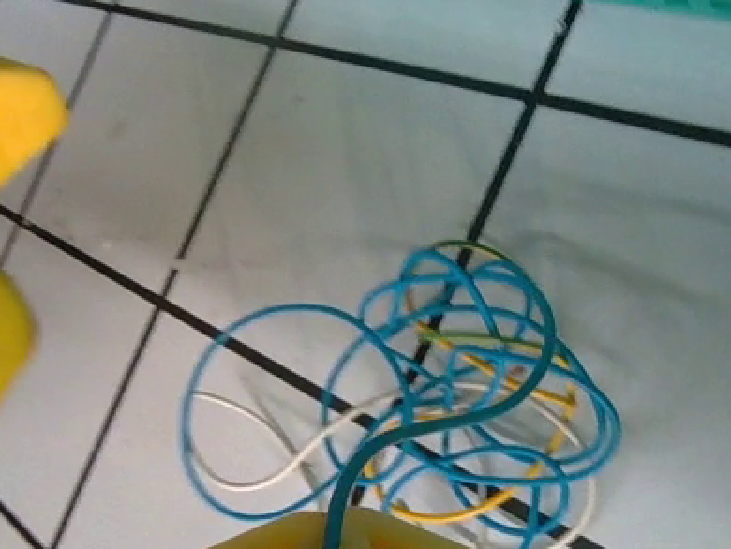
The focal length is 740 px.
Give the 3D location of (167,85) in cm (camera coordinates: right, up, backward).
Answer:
(-7.7, 7.3, -28.2)

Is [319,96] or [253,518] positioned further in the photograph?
[319,96]

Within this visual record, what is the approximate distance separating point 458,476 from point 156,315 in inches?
4.91

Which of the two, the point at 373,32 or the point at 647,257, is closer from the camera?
the point at 647,257

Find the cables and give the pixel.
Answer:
[454,403]

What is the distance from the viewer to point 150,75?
0.288 metres

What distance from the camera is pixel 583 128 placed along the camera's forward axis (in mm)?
197

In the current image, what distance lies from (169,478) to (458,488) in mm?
101

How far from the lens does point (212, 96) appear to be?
268mm

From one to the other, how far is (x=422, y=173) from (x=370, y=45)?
50mm

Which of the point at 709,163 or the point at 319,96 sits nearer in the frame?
the point at 709,163

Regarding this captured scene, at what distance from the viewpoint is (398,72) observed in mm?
230

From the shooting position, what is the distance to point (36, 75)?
0.178 metres

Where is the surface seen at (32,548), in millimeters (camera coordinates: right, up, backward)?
(-121, -100, -260)

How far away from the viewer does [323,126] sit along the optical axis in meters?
0.239

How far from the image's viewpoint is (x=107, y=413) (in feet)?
0.843

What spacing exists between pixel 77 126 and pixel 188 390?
0.135 m

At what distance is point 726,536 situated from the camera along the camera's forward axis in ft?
0.526
